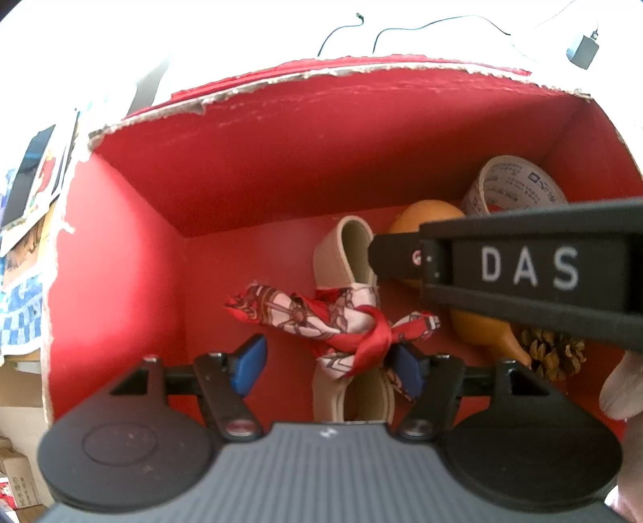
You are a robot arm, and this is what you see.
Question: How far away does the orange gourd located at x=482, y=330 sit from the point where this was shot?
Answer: Roughly 163 millimetres

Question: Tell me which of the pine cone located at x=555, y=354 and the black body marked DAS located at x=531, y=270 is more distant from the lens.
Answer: The pine cone

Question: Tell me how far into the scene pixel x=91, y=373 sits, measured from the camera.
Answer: Roughly 92 millimetres

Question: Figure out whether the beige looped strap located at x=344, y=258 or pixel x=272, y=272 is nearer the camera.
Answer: The beige looped strap located at x=344, y=258

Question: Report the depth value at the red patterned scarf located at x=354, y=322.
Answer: Roughly 144 millimetres

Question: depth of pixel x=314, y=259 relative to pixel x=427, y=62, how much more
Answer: Roughly 88 millimetres

